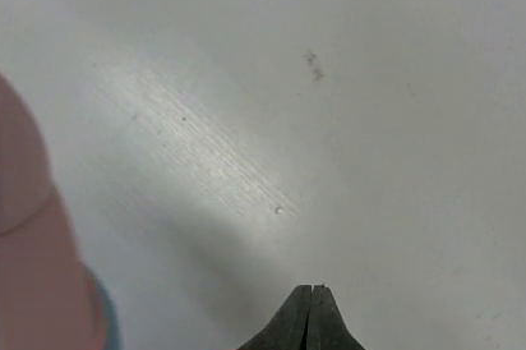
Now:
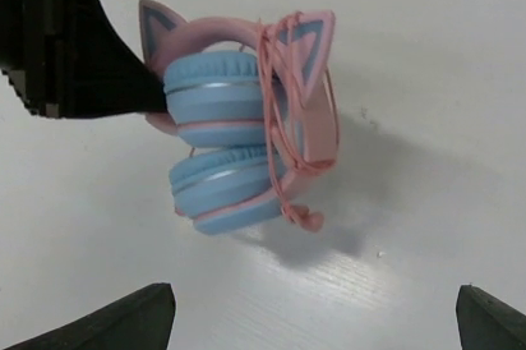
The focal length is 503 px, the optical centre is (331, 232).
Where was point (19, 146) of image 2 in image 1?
out of view
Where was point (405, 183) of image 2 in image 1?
[328, 147]
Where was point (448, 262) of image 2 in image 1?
[343, 240]
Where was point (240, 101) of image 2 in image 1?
moved
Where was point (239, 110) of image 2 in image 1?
moved
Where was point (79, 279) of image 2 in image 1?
out of view
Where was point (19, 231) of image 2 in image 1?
out of view
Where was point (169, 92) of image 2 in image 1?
moved
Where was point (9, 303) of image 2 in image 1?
out of view
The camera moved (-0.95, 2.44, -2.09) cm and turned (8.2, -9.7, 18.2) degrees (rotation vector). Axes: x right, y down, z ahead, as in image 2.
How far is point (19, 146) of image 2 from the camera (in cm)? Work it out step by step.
Match in image 1: out of view, so can't triangulate
Depth by eye ≈ 51.8 cm
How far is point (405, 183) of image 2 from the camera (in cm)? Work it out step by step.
Match in image 1: (328, 147)
Lens distortion: small
With the camera's turn undone = (328, 147) rotated by (-8.2, 9.7, -18.2) degrees = (397, 210)
Disparity in y = 210 - 183 = 27 px
Pixels from centre = 210 - 232 = -22 px
Depth = (focal length * move down - pixels from centre * move ahead) / disparity = (503 * 2.44 - (-22) * (-2.09)) / 27 = (1227.32 - 45.98) / 27 = 1181.34 / 27 = 43.8 cm
